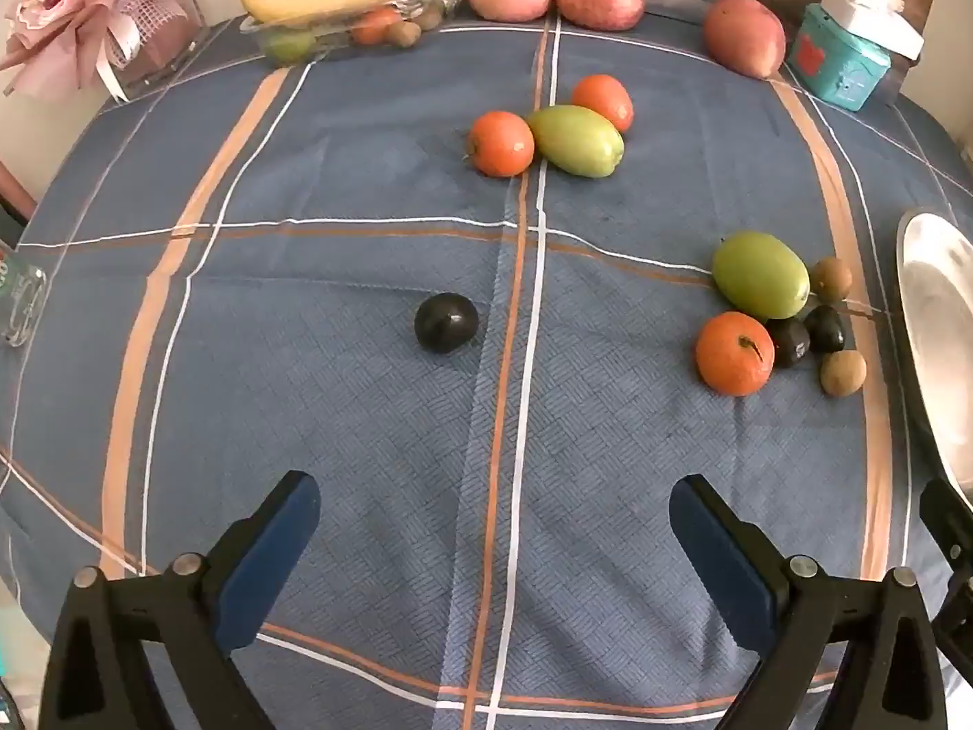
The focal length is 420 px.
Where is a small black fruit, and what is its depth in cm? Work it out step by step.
Location: (447, 321)
Opposite edges: (417, 338), (472, 305)
Span in the image = sqrt((472 - 417)^2 + (338 - 305)^2) = 64 px
True span: about 2.7 cm
Distance from the camera = focal length * true span / span in the image = 420 * 2.7 / 64 = 17.7 cm
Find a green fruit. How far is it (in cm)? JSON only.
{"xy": [577, 138], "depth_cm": 19.3}
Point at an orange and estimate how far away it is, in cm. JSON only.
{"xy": [733, 342], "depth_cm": 15.5}
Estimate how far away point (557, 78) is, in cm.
24.5
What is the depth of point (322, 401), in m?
0.18
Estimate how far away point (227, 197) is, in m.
0.23
